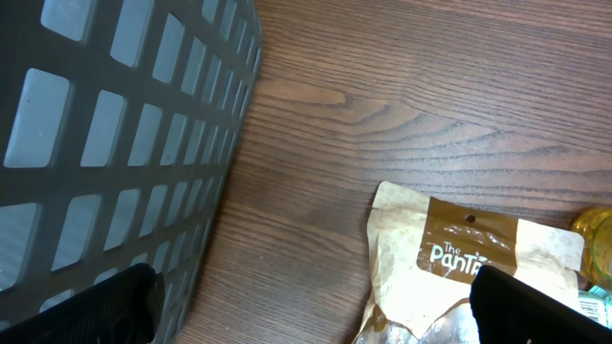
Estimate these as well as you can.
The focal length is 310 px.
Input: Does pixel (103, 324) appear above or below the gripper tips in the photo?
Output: Below
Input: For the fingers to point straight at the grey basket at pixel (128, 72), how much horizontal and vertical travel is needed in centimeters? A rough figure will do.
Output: 6 cm to the left and 6 cm up
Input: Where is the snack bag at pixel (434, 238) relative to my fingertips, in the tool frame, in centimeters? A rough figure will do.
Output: 10 cm to the right, 8 cm down and 12 cm forward
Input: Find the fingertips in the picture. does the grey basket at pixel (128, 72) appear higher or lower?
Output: Higher
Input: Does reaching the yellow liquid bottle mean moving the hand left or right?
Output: Right
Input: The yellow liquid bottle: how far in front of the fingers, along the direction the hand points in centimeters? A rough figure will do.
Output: Approximately 12 cm
